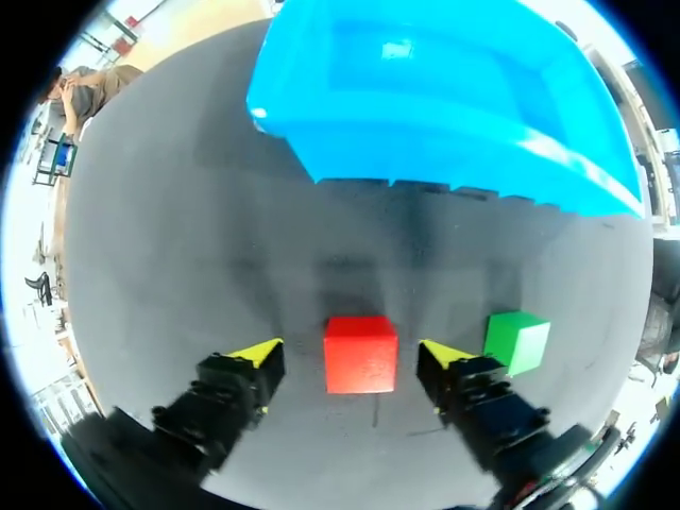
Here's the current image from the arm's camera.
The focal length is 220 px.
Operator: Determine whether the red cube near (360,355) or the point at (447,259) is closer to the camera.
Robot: the red cube near (360,355)
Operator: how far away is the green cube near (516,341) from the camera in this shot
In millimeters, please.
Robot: about 85 mm
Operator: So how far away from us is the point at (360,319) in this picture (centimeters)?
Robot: about 11 cm
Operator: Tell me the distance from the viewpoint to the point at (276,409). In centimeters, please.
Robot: about 11 cm
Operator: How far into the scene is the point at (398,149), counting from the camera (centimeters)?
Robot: about 6 cm
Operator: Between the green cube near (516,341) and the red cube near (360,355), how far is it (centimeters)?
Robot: about 8 cm
